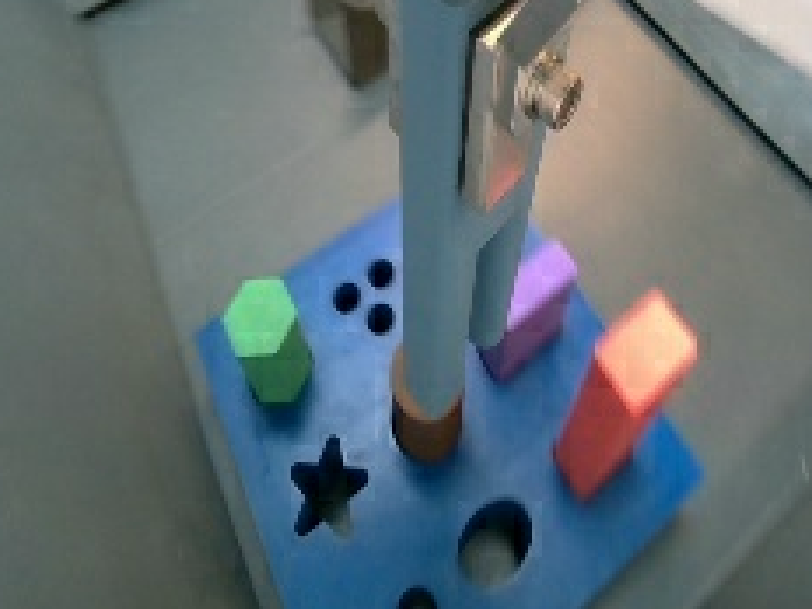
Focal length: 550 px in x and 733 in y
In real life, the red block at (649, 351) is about 10.3 cm long.
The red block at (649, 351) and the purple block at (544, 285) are 8.1 cm apart.
